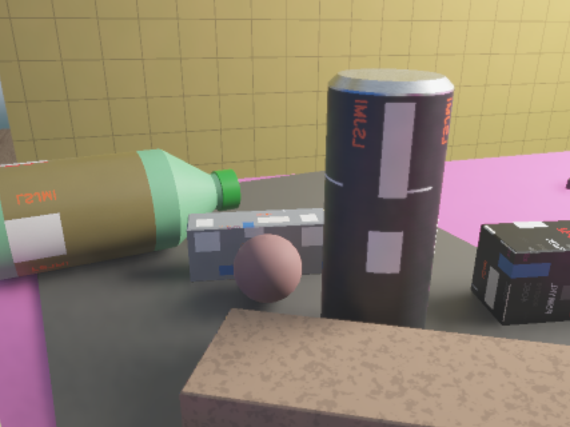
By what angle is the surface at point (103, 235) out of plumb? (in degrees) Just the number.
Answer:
10
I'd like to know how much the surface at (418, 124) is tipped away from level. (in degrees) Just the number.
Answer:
90
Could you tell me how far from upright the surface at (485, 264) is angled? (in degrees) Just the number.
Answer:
0
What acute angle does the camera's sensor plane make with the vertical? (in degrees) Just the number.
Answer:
21
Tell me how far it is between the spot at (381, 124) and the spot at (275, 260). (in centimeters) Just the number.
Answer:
11
